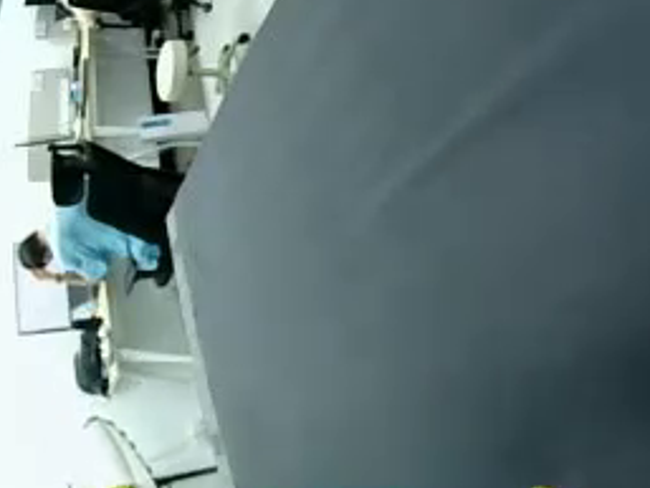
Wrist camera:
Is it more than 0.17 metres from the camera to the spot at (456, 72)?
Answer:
yes
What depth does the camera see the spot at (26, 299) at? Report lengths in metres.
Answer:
Depth: 2.904 metres.
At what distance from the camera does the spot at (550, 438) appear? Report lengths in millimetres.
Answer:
That's 355 millimetres.
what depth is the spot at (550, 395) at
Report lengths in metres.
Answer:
That's 0.356 metres.
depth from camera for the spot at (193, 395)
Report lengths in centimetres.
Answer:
320.5 centimetres or so.
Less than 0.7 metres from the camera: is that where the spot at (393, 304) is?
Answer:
yes
